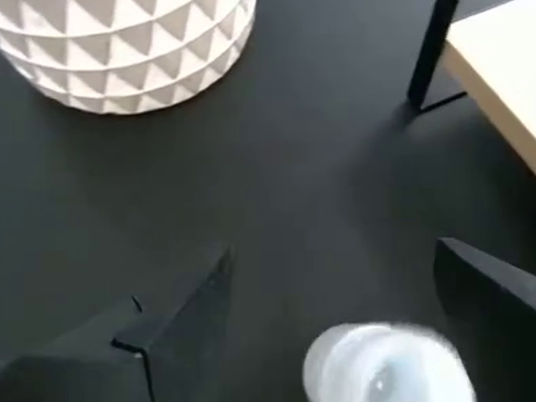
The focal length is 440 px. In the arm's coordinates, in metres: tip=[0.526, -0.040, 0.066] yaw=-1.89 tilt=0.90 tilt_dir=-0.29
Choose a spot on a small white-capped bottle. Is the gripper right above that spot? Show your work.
Small white-capped bottle: pixel (387, 381)
Spot straight below the gripper: (336, 331)
Error right in the picture ~ 0.016 m
Error up in the picture ~ -0.019 m
Picture right, in the arm's axes = (cos(yaw), sin(yaw)) = (cos(-1.89), sin(-1.89)) = (-0.314, -0.949)
Picture up, in the arm's axes = (-sin(yaw), cos(yaw)) = (0.949, -0.314)
Move = error right * picture right + error up * picture up = 0.016 * (-0.314, -0.949) + (-0.019) * (0.949, -0.314) = (-0.023, -0.009) m
Target = tip + move = (0.526, -0.040) + (-0.023, -0.009) = (0.503, -0.049) m
Length of the move = sqrt((-0.023)**2 + (-0.009)**2) = 0.025 m
Lined up (within 0.02 m)? 0.025 >= 0.02, so no
